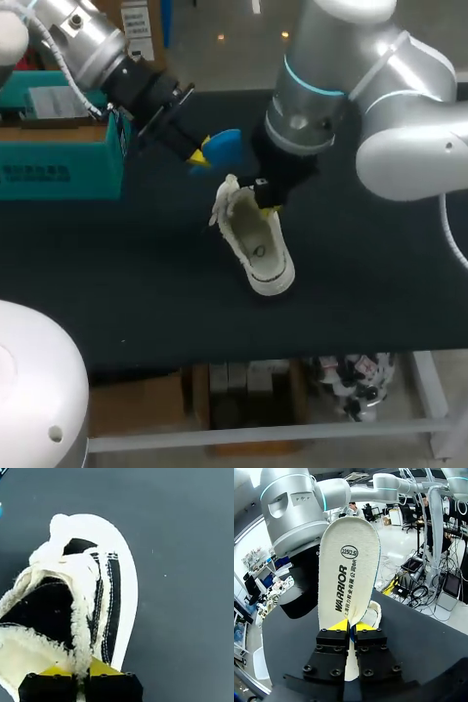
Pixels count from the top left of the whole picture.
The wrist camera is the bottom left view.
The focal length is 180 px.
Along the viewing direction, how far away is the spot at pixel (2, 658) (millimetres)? 118 mm
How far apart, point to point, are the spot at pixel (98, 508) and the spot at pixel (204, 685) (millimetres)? 296 mm
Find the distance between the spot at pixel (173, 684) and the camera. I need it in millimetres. 203 mm
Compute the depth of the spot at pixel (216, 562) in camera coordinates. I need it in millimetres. 246 mm
